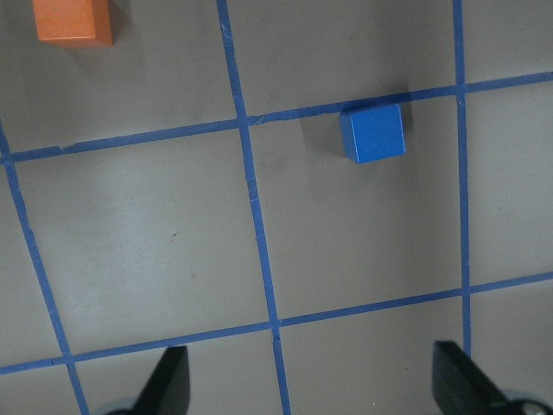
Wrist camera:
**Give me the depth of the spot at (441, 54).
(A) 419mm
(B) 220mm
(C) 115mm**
(A) 419mm

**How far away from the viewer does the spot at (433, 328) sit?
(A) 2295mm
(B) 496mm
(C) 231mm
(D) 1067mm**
(B) 496mm

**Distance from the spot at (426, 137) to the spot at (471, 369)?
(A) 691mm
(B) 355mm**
(B) 355mm

